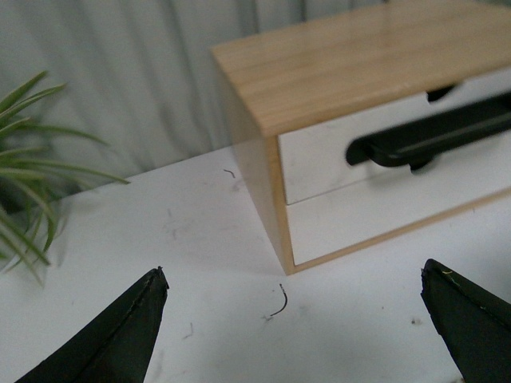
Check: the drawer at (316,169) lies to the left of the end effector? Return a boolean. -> False
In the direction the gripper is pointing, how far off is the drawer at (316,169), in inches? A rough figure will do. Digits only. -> 7
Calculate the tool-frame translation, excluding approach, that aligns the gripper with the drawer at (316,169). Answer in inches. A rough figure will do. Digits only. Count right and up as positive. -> 2, -2
